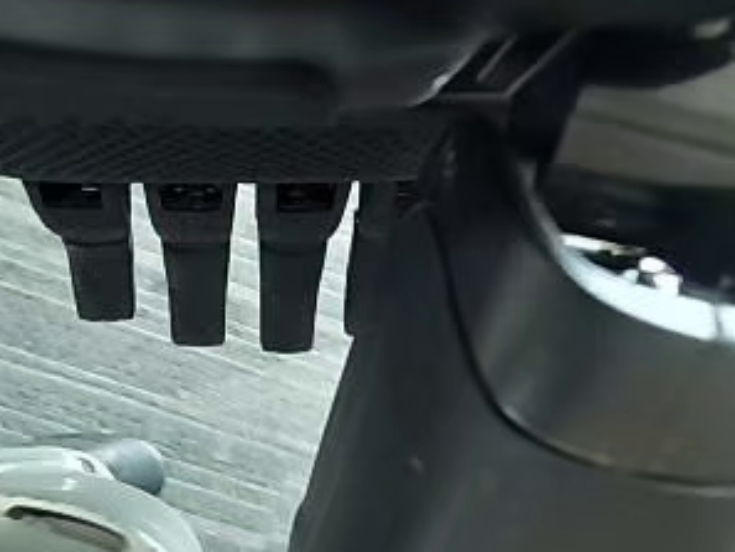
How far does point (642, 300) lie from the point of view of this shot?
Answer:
6.5 cm
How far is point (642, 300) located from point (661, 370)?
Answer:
0.6 cm
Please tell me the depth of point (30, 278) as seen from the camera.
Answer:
55.0 cm
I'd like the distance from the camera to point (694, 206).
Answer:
7.2 cm
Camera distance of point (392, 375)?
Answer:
7.7 cm
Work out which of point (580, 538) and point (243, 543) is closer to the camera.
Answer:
point (580, 538)
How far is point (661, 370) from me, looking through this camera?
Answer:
6.6 cm
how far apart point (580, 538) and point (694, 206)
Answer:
3.2 cm
